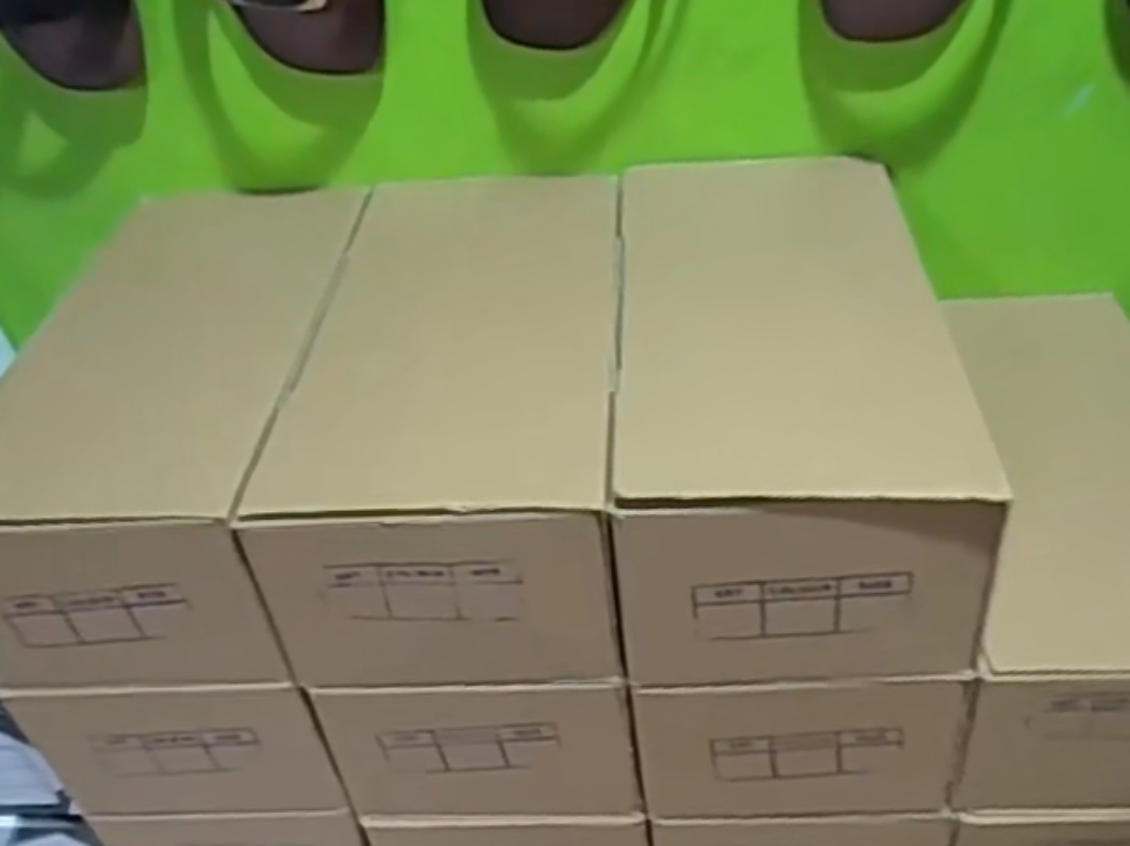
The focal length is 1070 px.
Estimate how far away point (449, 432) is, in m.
0.462
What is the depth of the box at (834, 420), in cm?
49.5
